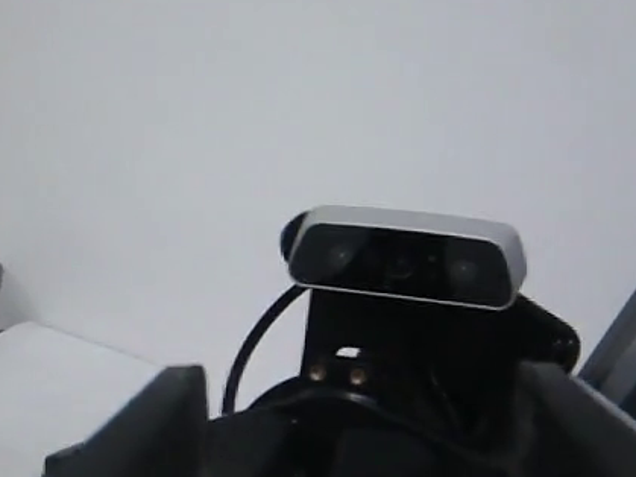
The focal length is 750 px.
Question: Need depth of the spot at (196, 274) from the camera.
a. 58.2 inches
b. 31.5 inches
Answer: b

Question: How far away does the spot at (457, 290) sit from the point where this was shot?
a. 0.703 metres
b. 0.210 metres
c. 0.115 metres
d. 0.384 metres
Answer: b

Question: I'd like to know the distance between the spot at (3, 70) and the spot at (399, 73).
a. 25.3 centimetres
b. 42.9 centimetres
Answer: b

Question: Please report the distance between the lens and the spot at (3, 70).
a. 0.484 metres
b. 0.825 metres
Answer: b

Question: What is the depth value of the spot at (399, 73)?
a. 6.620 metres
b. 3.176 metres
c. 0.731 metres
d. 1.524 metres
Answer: c

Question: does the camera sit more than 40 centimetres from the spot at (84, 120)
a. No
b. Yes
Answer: b

